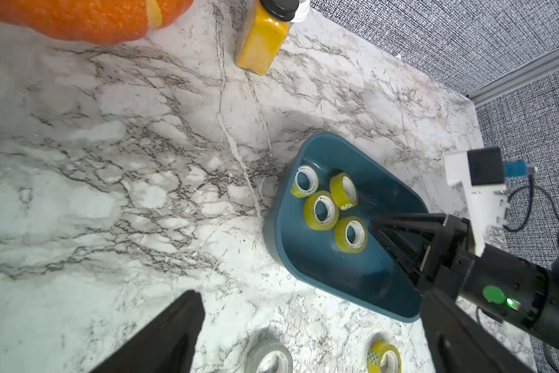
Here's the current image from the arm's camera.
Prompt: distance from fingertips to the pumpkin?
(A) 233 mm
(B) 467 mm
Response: (A) 233 mm

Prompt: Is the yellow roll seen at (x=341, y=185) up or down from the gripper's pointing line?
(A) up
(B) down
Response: (B) down

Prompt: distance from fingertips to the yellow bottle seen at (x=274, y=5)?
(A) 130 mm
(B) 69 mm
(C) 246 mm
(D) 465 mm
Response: (C) 246 mm

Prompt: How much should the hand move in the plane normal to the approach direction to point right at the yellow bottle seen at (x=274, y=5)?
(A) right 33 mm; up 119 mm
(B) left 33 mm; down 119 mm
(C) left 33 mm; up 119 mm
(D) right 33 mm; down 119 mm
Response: (C) left 33 mm; up 119 mm

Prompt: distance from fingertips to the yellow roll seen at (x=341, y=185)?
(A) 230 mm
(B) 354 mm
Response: (A) 230 mm

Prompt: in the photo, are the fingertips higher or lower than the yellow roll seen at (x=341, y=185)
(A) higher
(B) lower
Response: (B) lower

